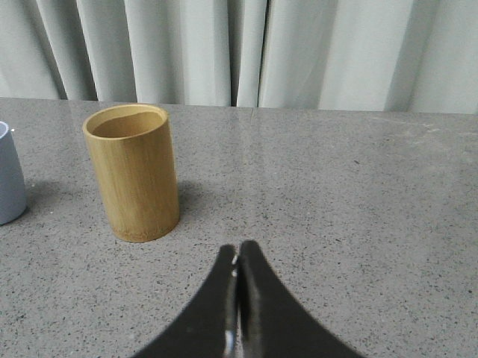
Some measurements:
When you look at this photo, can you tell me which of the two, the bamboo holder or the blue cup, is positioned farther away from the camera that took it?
The blue cup
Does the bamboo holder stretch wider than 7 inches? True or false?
False
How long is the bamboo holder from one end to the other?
5.8 inches
